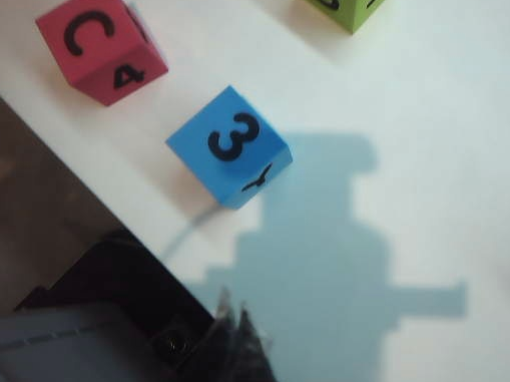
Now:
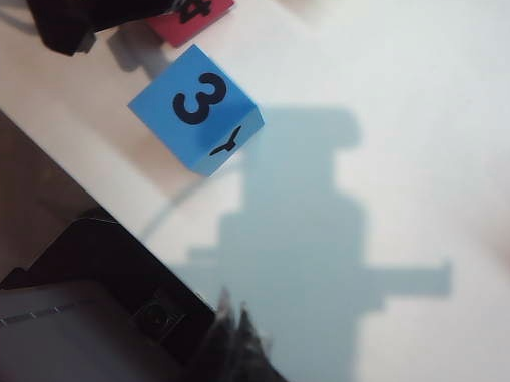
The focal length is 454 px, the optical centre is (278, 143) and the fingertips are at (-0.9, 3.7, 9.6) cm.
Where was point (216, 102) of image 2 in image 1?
[248, 141]
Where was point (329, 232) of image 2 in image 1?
[348, 258]
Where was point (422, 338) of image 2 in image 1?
[438, 364]
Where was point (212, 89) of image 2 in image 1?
[246, 128]
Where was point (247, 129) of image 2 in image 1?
[278, 166]
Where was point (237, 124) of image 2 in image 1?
[268, 162]
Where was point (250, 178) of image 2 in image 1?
[273, 205]
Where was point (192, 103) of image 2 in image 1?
[226, 141]
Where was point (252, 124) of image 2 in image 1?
[283, 162]
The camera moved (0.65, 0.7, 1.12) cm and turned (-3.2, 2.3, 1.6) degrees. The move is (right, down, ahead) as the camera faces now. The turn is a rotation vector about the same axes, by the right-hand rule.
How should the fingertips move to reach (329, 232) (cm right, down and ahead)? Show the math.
Same point in image 1: (348, 258)
Lens distortion: small
Corrected for the turn = (348, 258) rotated by (3.2, -2.3, -1.6) degrees = (331, 229)
Parallax in y = 229 − 232 = -3 px, too small to triangulate
Depth ≈ 28.2 cm
Right of the camera = (x − centre x) × depth ÷ focal length = (329 − 278) × 28.2 ÷ 454 = 3.2 cm
Down from the camera = (y − centre y) × depth ÷ focal length = (232 − 143) × 28.2 ÷ 454 = 5.5 cm
Offset = (right, down, depth) − fingertips = (3.2, 5.5, 28.2) − (-0.9, 3.7, 9.6) = (4.1, 1.8, 18.6) cm
Between the fingers? no
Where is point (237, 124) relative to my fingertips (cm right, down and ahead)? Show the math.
Same point in image 1: (268, 162)
Lens distortion: small
Corrected for the turn = (268, 162) rotated by (3.2, -2.3, -1.6) degrees = (250, 137)
Parallax in x = 250 − 237 = 13 px
Pixels from centre = 250 − 278 = -28 px
Depth = (focal length × move right − pixels from centre × move ahead) ÷ parallax = (454 × 0.65 − (-28) × 1.12) ÷ 13 = (295.1 − (-31.36)) ÷ 13 = 326.46 ÷ 13 = 25.1 cm
Right of the camera = (x − centre x) × depth ÷ focal length = (237 − 278) × 25.1 ÷ 454 = -2.3 cm
Down from the camera = (y − centre y) × depth ÷ focal length = (124 − 143) × 25.1 ÷ 454 = -1.1 cm
Offset = (right, down, depth) − fingertips = (-2.3, -1.1, 25.1) − (-0.9, 3.7, 9.6) = (-1.4, -4.8, 15.5) cm
Between the fingers? no
